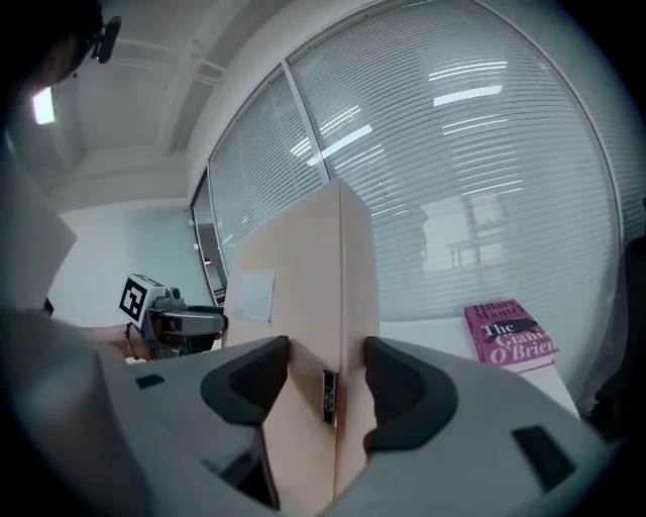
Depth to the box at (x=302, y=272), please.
0.102 meters
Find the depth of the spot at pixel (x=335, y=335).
0.080 meters
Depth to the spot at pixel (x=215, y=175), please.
1.048 meters
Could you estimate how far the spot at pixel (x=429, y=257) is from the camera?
0.406 meters
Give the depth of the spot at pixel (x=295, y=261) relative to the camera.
0.107 meters
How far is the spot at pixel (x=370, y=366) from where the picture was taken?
0.078 meters
